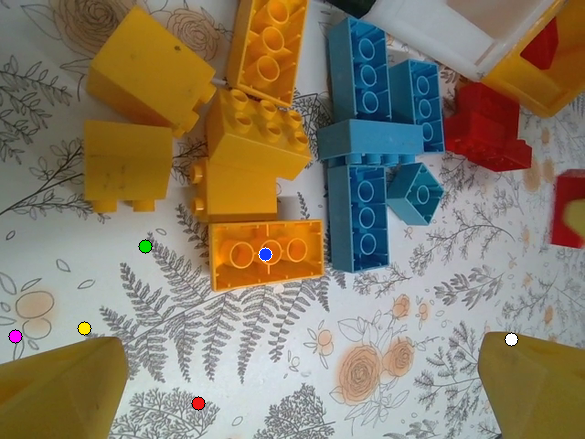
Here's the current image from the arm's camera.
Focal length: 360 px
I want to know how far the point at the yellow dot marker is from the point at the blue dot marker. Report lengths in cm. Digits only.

8.8

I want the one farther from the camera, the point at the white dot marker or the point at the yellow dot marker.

point at the yellow dot marker

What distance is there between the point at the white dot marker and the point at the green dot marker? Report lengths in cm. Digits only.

15.0

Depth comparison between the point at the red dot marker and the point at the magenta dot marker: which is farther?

point at the red dot marker

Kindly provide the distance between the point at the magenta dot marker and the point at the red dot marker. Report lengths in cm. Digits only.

8.9

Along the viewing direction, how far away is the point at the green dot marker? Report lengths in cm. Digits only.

16.9

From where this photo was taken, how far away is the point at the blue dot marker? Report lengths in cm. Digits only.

18.5

